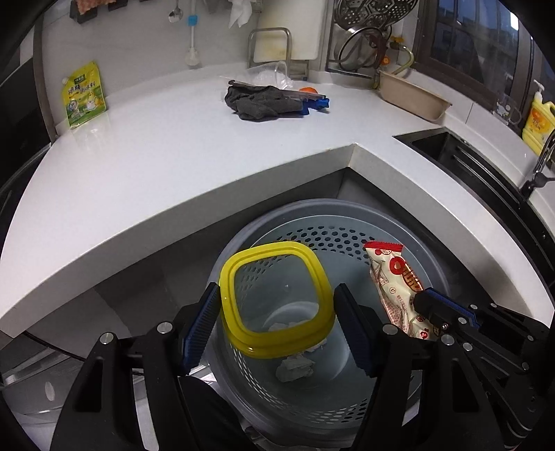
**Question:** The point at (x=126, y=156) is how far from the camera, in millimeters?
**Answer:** Maybe 192 millimeters.

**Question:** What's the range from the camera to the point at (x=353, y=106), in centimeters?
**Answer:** 36.2 centimeters.

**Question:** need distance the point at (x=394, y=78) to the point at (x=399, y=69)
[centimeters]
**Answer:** I get 23.9 centimeters.

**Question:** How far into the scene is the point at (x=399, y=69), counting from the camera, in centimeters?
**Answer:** Approximately 48.8 centimeters.

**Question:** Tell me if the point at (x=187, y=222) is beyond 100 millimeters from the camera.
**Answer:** yes

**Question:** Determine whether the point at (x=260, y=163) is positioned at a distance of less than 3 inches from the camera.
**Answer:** no

